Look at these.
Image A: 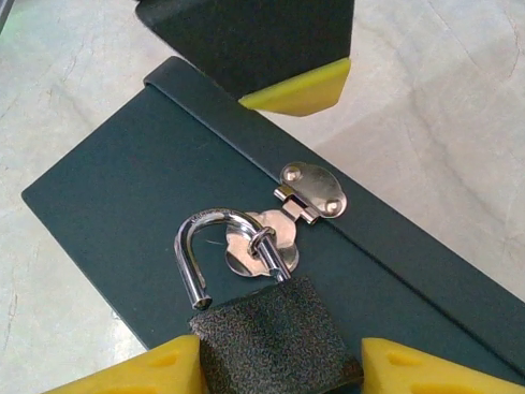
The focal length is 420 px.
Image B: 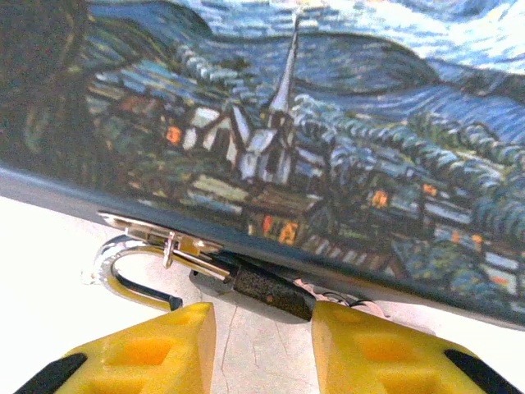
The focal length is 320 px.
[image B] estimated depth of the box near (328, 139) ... 5.6 cm.
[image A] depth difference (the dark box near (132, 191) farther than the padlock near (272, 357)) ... 5.8 cm.
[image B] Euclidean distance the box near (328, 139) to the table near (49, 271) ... 10.6 cm.
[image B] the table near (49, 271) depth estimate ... 11.0 cm.
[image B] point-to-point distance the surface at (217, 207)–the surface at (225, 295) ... 4.7 cm.
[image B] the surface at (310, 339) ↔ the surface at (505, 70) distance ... 10.0 cm.
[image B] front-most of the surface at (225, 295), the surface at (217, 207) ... The surface at (217, 207).
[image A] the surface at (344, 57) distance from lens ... 11.7 cm.
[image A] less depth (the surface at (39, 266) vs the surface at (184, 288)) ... The surface at (184, 288).
